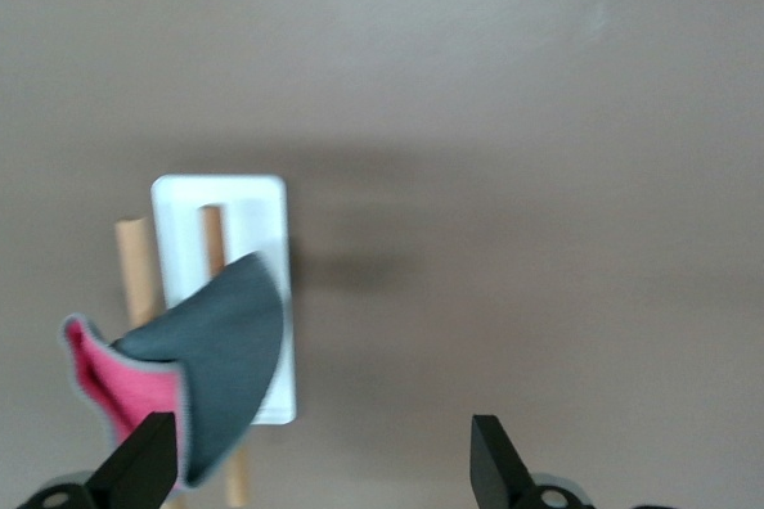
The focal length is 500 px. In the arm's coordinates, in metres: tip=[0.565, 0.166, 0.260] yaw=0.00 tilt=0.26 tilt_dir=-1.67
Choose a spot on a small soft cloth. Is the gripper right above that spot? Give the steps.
Small soft cloth: at (201, 364)
Where the gripper would land: (352, 201)
Offset right in the image ≈ -0.095 m
Offset up in the image ≈ -0.072 m
Image right, in the arm's axes = (cos(yaw), sin(yaw)) = (cos(0.00), sin(0.00)) = (1.000, 0.000)
Image up, in the arm's axes = (-sin(yaw), cos(yaw)) = (0.000, 1.000)
Move = offset right × image right + offset up × image up = -0.095 × (1.000, 0.000) + (-0.072) × (0.000, 1.000) = (-0.095, -0.072) m
New position = tip + move = (0.565, 0.166) + (-0.095, -0.072) = (0.470, 0.094) m
Distance to move = √((-0.095)² + (-0.072)²) = 0.119 m
Lined up (within 0.02 m)? 0.119 ≥ 0.02, so no
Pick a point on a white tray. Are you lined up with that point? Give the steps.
White tray: at (252, 198)
Where the gripper would land: (352, 201)
Offset right in the image ≈ -0.081 m
Offset up in the image ≈ 0.005 m
Image right, in the arm's axes = (cos(yaw), sin(yaw)) = (cos(0.00), sin(0.00)) = (1.000, 0.000)
Image up, in the arm's axes = (-sin(yaw), cos(yaw)) = (0.000, 1.000)
Move = offset right × image right + offset up × image up = -0.081 × (1.000, 0.000) + 0.005 × (0.000, 1.000) = (-0.081, 0.005) m
New position = tip + move = (0.565, 0.166) + (-0.081, 0.005) = (0.484, 0.171) m
Distance to move = √((-0.081)² + 0.005²) = 0.081 m
Lined up (within 0.02 m)? 0.081 ≥ 0.02, so no
